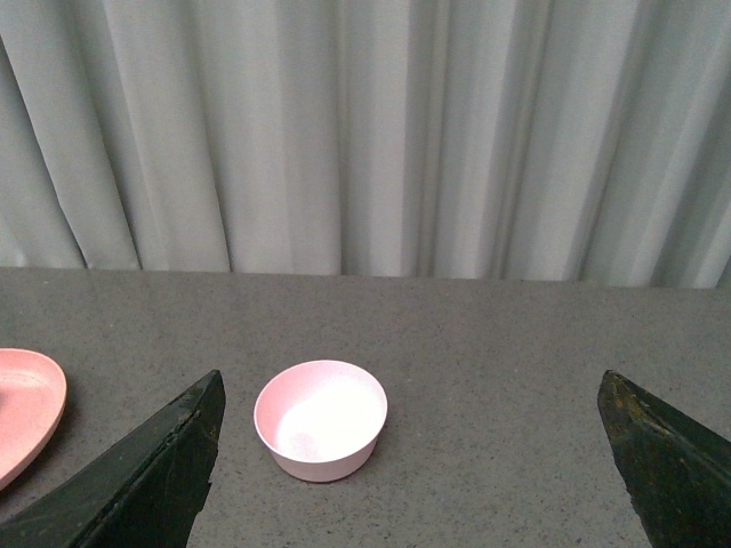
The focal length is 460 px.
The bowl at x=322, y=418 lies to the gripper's left.
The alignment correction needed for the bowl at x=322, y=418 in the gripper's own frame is 5 cm left and 28 cm down.
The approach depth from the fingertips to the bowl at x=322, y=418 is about 25 cm.
